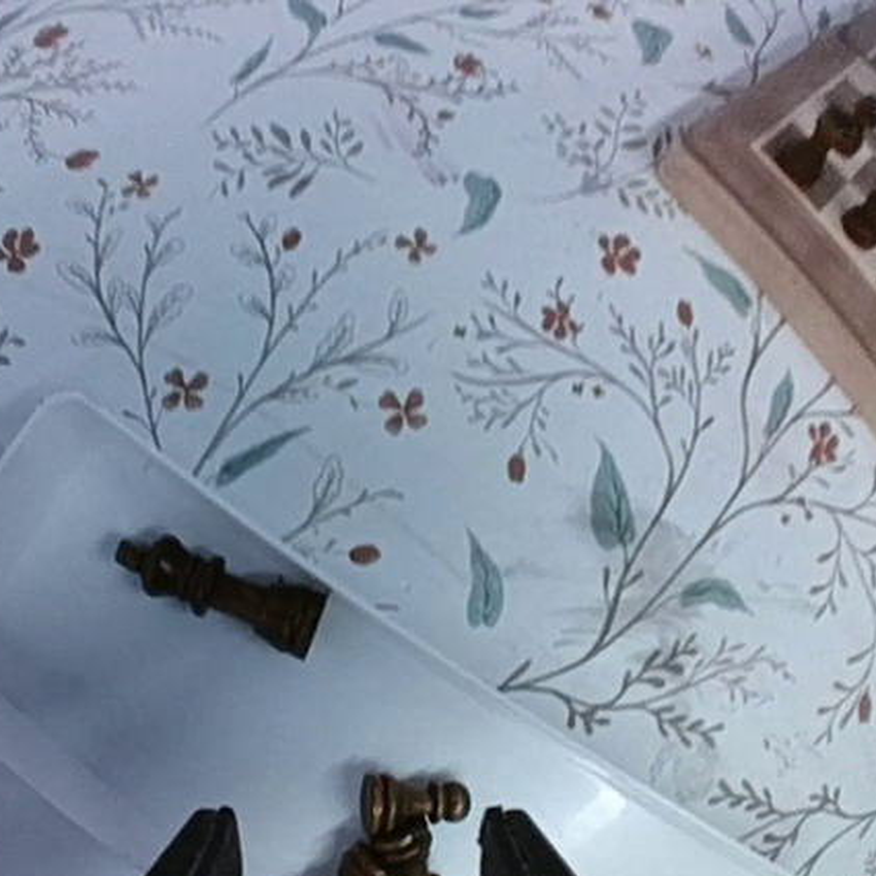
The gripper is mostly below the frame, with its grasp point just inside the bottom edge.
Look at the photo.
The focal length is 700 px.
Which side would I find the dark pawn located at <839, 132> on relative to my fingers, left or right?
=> Right, as far as I can tell.
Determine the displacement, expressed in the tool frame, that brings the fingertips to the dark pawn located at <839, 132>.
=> Go 0.178 meters right, 0.121 meters up and 0.172 meters forward.
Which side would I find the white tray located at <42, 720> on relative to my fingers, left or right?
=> Left, as far as I can tell.
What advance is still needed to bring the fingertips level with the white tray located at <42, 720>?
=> Looks like 0.063 meters.
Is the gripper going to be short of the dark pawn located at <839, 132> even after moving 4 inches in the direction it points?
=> Yes.
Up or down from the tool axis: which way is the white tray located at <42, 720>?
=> It's down in the gripper's frame.
